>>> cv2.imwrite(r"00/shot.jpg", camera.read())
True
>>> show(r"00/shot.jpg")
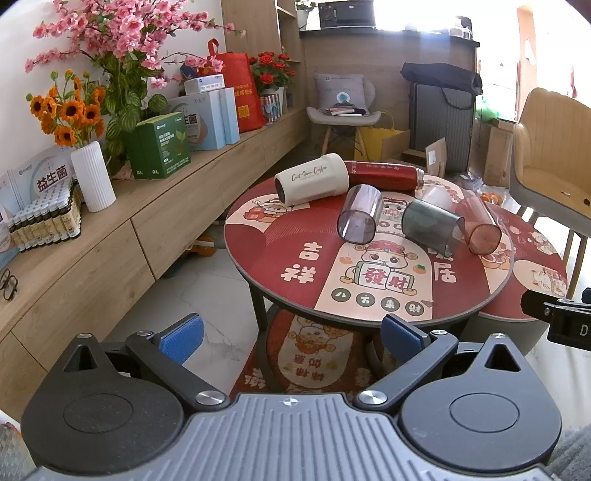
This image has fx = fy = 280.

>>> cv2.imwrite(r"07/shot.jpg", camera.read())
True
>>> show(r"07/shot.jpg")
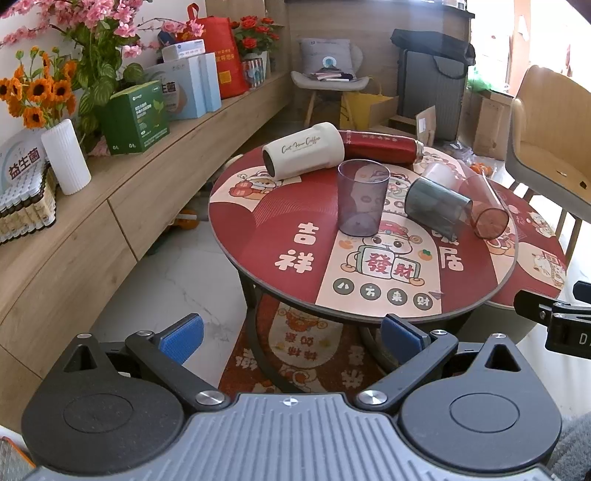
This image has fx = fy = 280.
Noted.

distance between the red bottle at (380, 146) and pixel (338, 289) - 34.6 centimetres
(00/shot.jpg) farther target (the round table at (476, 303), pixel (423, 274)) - pixel (423, 274)
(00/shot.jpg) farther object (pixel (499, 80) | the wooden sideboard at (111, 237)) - pixel (499, 80)
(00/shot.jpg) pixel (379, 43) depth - 151.3 centimetres
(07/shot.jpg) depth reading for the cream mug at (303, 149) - 45.9 centimetres
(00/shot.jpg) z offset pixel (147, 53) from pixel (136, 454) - 45.5 centimetres
